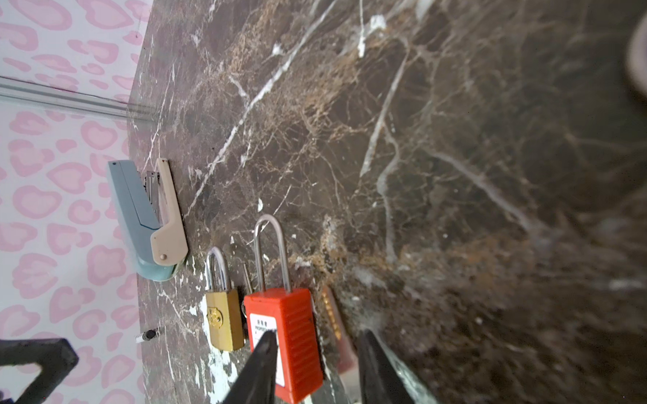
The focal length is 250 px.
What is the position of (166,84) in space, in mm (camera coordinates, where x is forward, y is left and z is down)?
(330, 215, -151)

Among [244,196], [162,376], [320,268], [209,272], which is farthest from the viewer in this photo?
[162,376]

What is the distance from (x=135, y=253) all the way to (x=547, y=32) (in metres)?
0.326

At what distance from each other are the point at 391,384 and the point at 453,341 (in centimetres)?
2.9

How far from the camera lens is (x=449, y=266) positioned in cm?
8.2

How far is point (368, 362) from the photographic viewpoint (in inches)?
2.96

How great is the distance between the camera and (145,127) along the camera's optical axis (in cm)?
44.1

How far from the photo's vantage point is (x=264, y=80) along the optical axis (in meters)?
0.156

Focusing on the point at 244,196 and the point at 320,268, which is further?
the point at 244,196

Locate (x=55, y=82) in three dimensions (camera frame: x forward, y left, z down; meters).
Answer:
(0.539, 0.610, -0.256)

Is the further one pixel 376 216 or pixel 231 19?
pixel 231 19

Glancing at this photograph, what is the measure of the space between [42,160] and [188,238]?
0.574m

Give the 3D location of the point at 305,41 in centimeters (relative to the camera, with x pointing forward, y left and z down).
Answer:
(12.8, 1.0, -7.8)

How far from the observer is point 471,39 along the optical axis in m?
0.076

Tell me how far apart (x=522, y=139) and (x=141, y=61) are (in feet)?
1.973

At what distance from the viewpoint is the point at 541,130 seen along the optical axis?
6.6cm

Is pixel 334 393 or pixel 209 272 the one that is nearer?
pixel 334 393

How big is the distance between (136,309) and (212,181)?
60.9 centimetres

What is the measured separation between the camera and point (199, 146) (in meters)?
0.244

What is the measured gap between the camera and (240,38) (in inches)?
7.01

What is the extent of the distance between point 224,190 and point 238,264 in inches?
2.35

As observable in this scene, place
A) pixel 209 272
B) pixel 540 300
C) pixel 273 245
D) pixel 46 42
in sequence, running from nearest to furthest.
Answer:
pixel 540 300, pixel 273 245, pixel 209 272, pixel 46 42

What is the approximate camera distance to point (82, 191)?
58.0 centimetres
